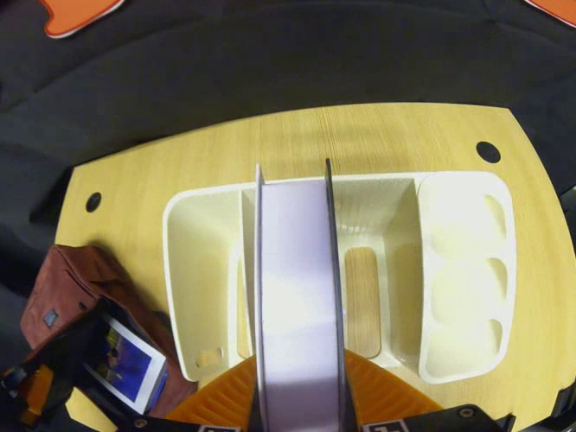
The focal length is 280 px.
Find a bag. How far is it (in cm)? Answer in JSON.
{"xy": [70, 289], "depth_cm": 37.7}
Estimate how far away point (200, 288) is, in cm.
33.0
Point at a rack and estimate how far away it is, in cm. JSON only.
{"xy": [464, 267], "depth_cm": 22.8}
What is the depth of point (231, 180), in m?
0.486
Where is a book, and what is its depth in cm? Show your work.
Location: (299, 328)
Endpoints: (256, 335), (343, 333)
Apparent span = sqrt((343 - 256)^2 + (335 - 333)^2) = 87 px
Physical span ≈ 3.9 cm
Distance = focal length * physical span / apparent span = 280 * 3.9 / 87 = 12.6 cm
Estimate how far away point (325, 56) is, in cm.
29.2
